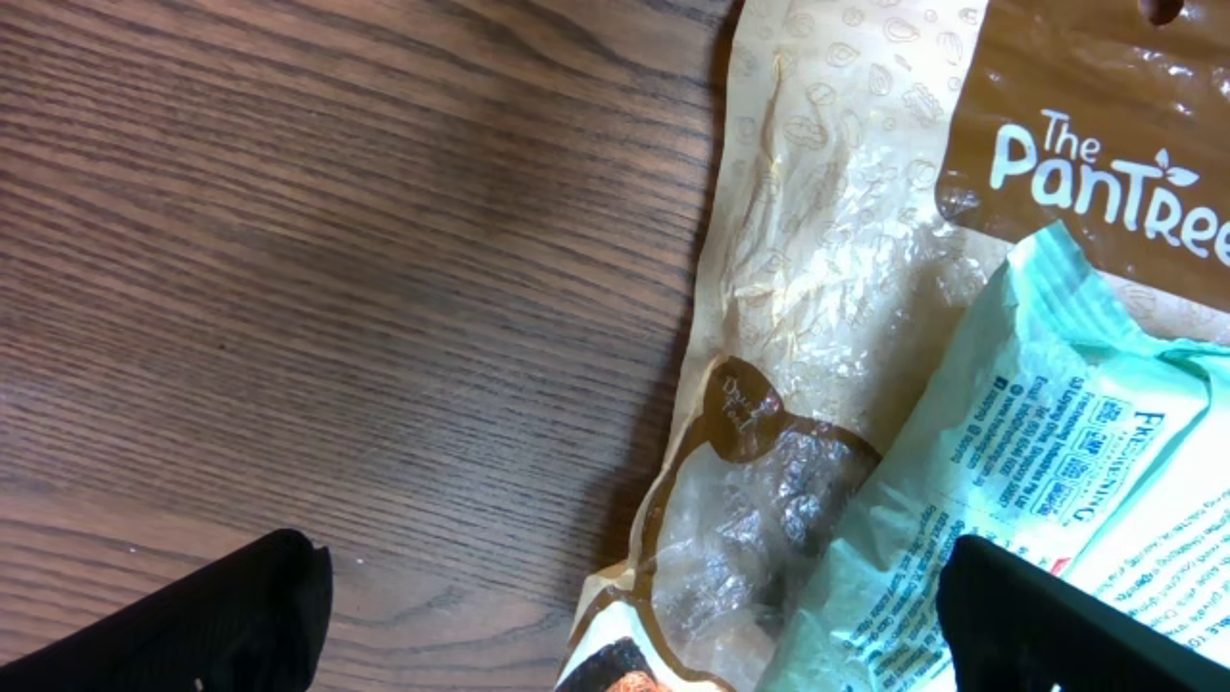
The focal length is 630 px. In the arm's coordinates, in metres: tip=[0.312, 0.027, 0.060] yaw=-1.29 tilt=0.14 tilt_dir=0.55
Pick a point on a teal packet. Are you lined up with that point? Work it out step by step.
Teal packet: at (1061, 412)
Where the gripper would land: (624, 391)
Offset right in the picture ≈ 0.066 m
Offset up in the picture ≈ 0.025 m (measured parallel to the ground, though from here the point appears below the landing spot)
Picture right, in the arm's axes = (cos(yaw), sin(yaw)) = (cos(-1.29), sin(-1.29)) = (0.277, -0.961)
Picture up, in the arm's axes = (-sin(yaw), cos(yaw)) = (0.961, 0.277)
Move = offset right × picture right + offset up × picture up = 0.066 × (0.277, -0.961) + 0.025 × (0.961, 0.277) = (0.042, -0.057) m
Target = tip + move = (0.312, 0.027) + (0.042, -0.057) = (0.354, -0.030) m
Distance to move = √(0.042² + (-0.057)²) = 0.071 m
Lined up (within 0.02 m)? 0.071 ≥ 0.02, so no
